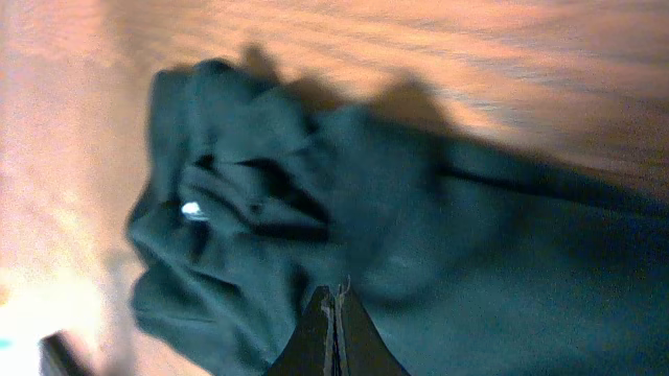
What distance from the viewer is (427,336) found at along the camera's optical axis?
0.531ft

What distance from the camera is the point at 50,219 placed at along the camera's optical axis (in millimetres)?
492

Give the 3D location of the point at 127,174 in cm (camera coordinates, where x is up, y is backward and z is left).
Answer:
(1.2, -35.4, 21.4)

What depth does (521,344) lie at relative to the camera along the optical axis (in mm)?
141

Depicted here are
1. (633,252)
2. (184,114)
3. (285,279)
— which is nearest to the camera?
(633,252)

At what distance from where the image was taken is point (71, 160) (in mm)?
441

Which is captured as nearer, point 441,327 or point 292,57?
point 441,327

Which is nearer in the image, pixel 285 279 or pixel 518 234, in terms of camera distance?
pixel 518 234

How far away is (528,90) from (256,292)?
17.9 centimetres

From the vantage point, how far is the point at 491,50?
0.152 metres

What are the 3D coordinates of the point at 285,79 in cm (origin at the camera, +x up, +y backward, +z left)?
(7.0, -22.3, 3.0)

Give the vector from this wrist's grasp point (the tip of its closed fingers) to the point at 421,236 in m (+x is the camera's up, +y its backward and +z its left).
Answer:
(0.011, -0.067, -0.043)

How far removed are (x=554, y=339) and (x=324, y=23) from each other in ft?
0.650

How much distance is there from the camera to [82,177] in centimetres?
42.2

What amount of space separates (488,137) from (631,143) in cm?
5.0

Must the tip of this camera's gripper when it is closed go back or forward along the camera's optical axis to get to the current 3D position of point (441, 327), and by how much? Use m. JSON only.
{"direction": "forward", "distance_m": 0.063}

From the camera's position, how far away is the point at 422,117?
17.1 cm

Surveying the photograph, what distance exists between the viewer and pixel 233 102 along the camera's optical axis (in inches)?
8.30

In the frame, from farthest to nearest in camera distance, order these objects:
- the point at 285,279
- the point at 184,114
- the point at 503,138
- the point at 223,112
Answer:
the point at 184,114, the point at 223,112, the point at 285,279, the point at 503,138

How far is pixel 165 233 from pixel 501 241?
21.7 cm

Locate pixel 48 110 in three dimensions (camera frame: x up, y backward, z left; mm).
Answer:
(111, -486, 409)

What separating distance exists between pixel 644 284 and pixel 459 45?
0.395 feet

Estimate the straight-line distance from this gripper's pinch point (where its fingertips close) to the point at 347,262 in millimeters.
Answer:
87

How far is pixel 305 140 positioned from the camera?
0.186 meters

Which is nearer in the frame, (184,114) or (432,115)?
(432,115)

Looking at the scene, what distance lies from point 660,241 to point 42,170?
677 mm

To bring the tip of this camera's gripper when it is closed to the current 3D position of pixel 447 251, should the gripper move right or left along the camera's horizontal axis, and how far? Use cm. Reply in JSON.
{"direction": "right", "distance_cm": 5.4}
